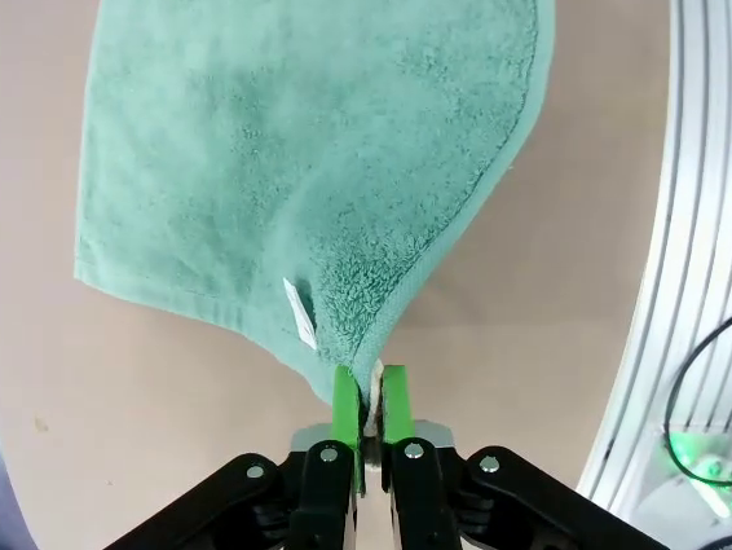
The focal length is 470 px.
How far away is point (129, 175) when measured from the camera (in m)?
0.307

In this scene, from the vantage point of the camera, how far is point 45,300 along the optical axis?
1.148 feet

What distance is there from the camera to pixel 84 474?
391 millimetres

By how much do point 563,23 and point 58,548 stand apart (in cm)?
76.0

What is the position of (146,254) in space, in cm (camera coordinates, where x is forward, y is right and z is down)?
(31.8, -16.0, -1.5)

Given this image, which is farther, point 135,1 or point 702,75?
point 702,75

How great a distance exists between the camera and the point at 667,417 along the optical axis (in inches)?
15.82

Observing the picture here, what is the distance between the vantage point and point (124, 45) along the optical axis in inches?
11.28

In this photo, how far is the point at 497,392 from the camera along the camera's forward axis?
0.960ft

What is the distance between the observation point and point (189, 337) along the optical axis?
0.327 meters

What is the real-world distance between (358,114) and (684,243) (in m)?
0.339

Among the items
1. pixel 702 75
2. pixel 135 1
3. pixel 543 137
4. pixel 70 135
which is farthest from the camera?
pixel 702 75

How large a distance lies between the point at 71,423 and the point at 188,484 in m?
0.136

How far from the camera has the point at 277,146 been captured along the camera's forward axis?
0.905ft

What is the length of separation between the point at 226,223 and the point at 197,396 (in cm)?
13.8

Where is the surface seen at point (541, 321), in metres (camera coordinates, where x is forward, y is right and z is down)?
(0.278, 0.109, 0.029)

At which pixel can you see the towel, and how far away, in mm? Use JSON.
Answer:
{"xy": [311, 148], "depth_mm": 261}

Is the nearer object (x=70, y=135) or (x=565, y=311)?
(x=565, y=311)
